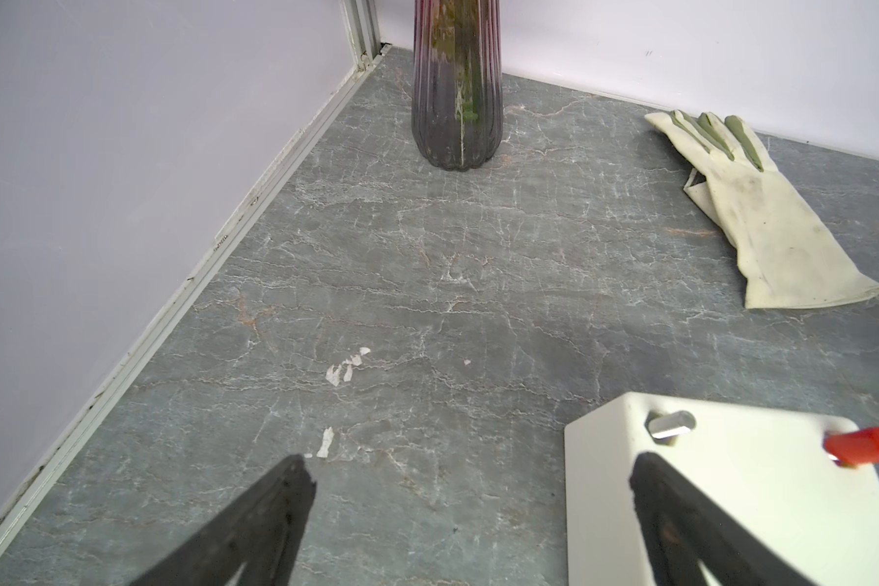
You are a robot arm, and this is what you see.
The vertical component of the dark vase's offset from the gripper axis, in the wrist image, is 5 inches up.
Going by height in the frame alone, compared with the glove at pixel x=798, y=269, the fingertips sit lower.
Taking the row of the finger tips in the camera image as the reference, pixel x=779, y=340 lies above it.
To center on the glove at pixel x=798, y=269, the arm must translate right.
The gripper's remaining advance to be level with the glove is 9 inches.
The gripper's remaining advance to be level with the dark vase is 12 inches.
